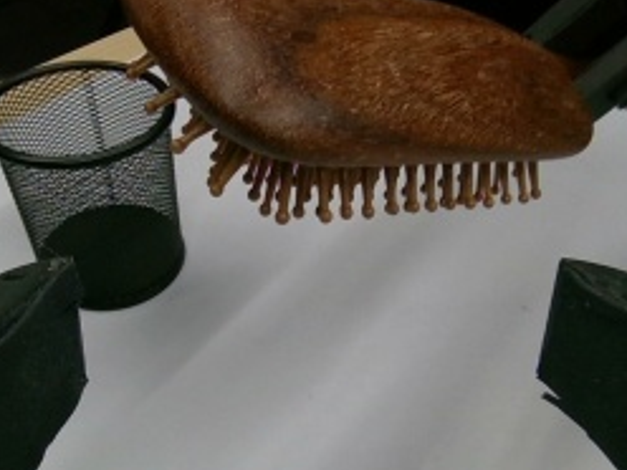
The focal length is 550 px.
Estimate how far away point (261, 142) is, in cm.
10.6
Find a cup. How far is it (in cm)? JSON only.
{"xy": [87, 173], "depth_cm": 23.1}
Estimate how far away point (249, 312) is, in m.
0.302
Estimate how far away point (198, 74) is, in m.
0.105
